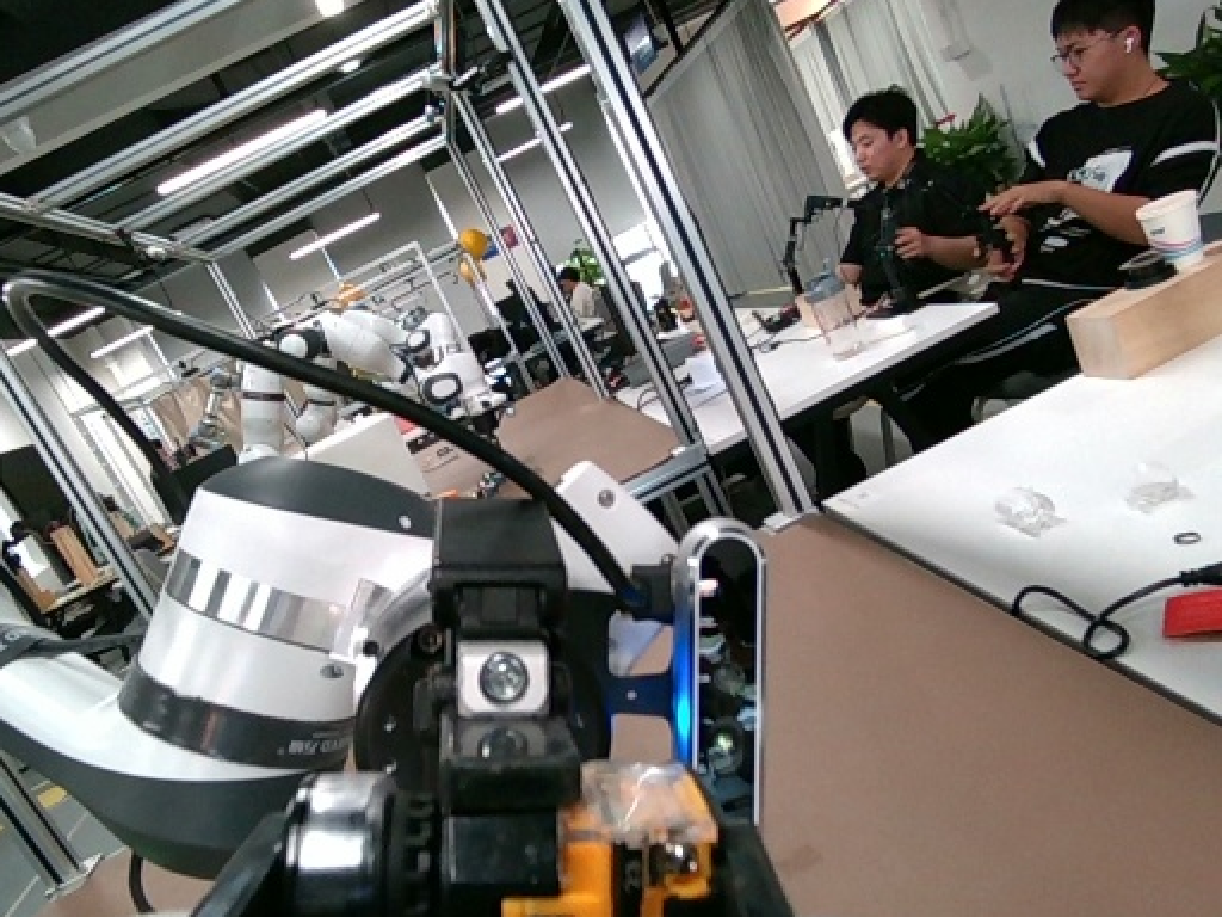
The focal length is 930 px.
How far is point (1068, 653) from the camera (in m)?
0.74
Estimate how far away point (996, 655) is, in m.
0.79
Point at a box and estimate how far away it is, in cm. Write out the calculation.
Location: (1132, 330)
Edge pixels: (1150, 288), (1181, 352)
Apparent size = √((1181 - 1150)² + (352 - 288)²) = 71 px
Physical size ≈ 9.7 cm
Distance from the camera = focal length · physical size / apparent size = 930 · 9.7 / 71 = 127.1 cm
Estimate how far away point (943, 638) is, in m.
0.85
